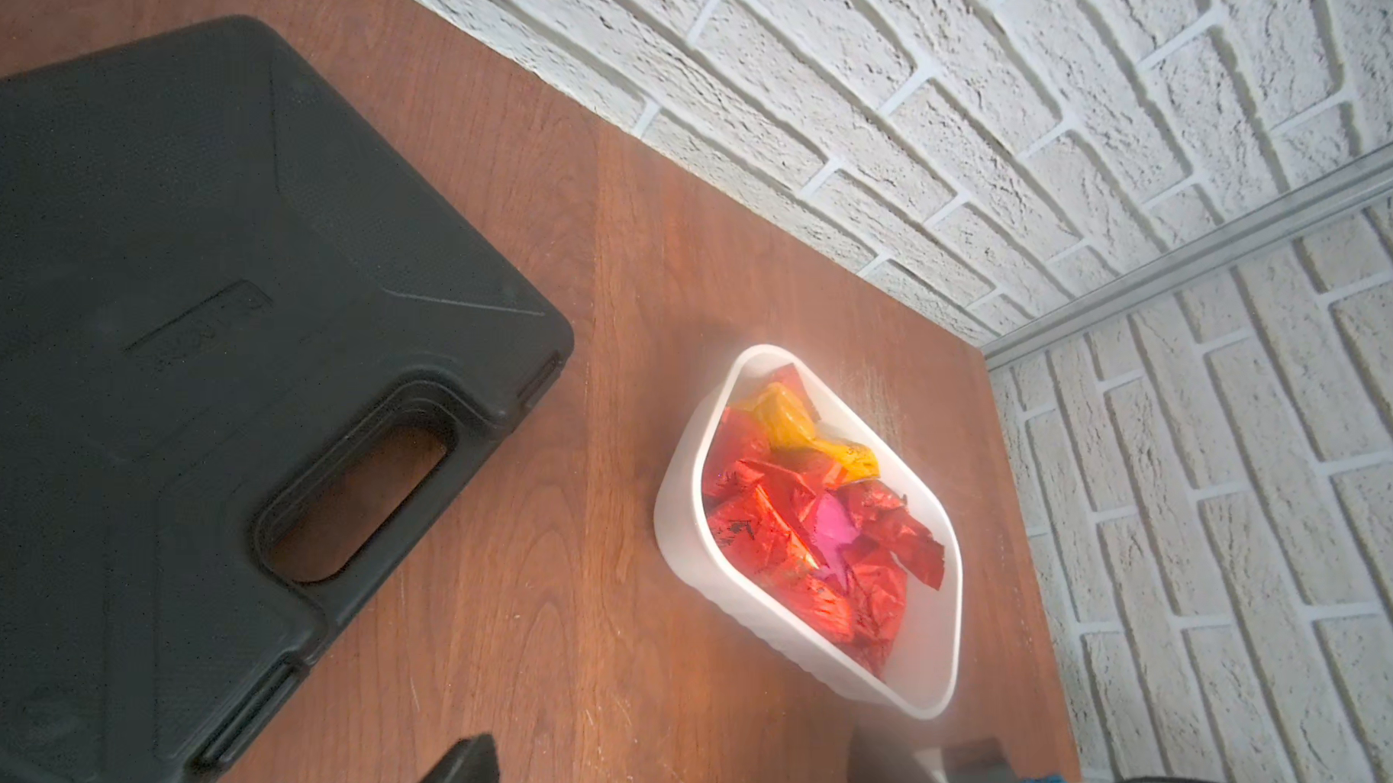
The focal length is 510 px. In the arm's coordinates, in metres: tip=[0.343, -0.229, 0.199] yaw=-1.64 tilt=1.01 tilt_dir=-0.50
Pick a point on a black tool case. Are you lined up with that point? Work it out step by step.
Black tool case: pixel (227, 294)
Going straight down, the gripper lands at: (449, 719)
Offset right in the picture ≈ -0.111 m
Offset up in the picture ≈ 0.132 m
Picture right, in the arm's axes = (cos(yaw), sin(yaw)) = (cos(-1.64), sin(-1.64)) = (-0.069, -0.998)
Picture up, in the arm's axes = (-sin(yaw), cos(yaw)) = (0.998, -0.069)
Move = offset right × picture right + offset up × picture up = -0.111 × (-0.069, -0.998) + 0.132 × (0.998, -0.069) = (0.139, 0.102) m
New position = tip + move = (0.343, -0.229) + (0.139, 0.102) = (0.482, -0.127) m
Length of the move = √(0.139² + 0.102²) = 0.172 m
Lined up (within 0.02 m)? 0.172 ≥ 0.02, so no
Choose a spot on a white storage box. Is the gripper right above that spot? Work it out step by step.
White storage box: pixel (925, 695)
Going straight down, the gripper lands at: (449, 719)
Offset right in the picture ≈ 0.288 m
Offset up in the picture ≈ 0.009 m
Picture right, in the arm's axes = (cos(yaw), sin(yaw)) = (cos(-1.64), sin(-1.64)) = (-0.069, -0.998)
Picture up, in the arm's axes = (-sin(yaw), cos(yaw)) = (0.998, -0.069)
Move = offset right × picture right + offset up × picture up = 0.288 × (-0.069, -0.998) + 0.009 × (0.998, -0.069) = (-0.011, -0.288) m
New position = tip + move = (0.343, -0.229) + (-0.011, -0.288) = (0.332, -0.517) m
Length of the move = √((-0.011)² + (-0.288)²) = 0.288 m
Lined up (within 0.02 m)? 0.288 ≥ 0.02, so no
